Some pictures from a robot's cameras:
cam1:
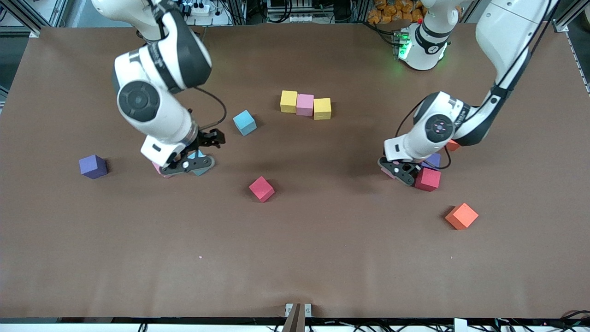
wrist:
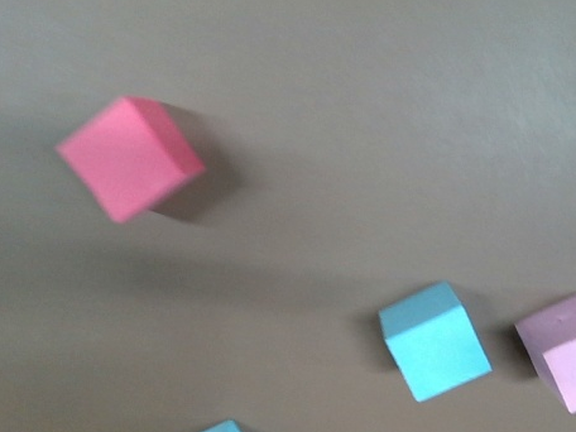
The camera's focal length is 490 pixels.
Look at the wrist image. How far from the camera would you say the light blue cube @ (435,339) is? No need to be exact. 14 inches.
